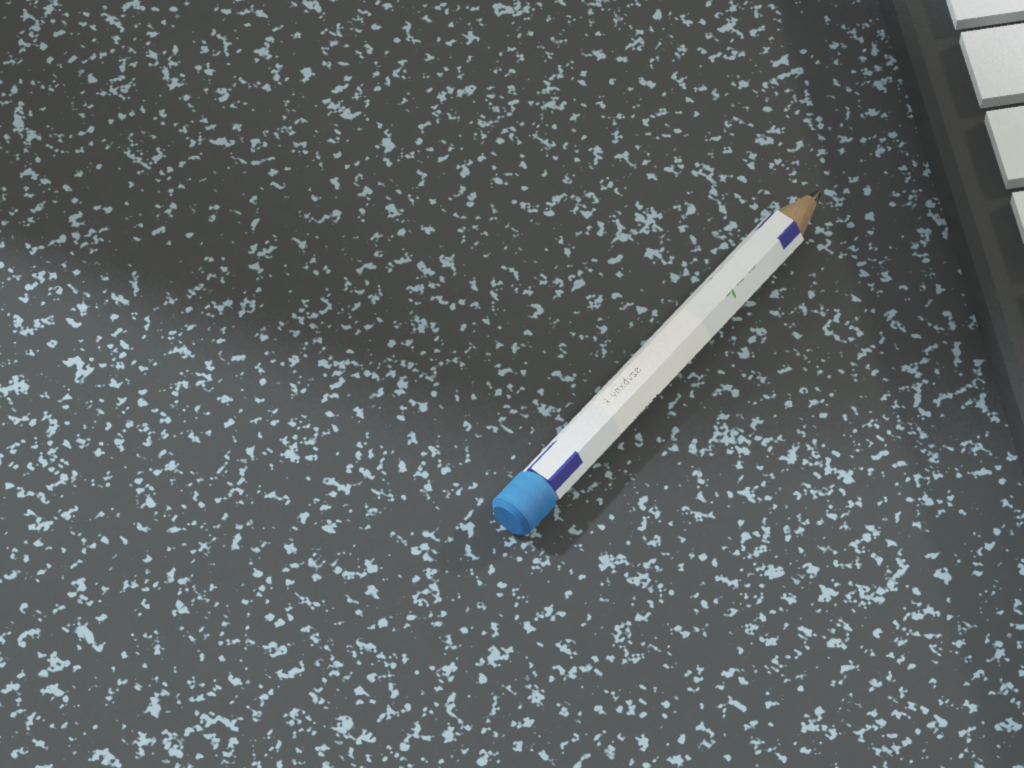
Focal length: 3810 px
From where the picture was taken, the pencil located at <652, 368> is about 27.1 inches away.
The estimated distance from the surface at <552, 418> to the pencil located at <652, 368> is 0.8 inches.
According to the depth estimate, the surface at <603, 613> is 26.4 inches from the camera.
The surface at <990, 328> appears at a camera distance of 27.2 inches.
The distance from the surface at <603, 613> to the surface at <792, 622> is 1.3 inches.
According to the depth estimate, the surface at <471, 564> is 26.6 inches from the camera.
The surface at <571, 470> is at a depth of 26.7 inches.
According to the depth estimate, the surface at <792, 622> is 26.3 inches from the camera.
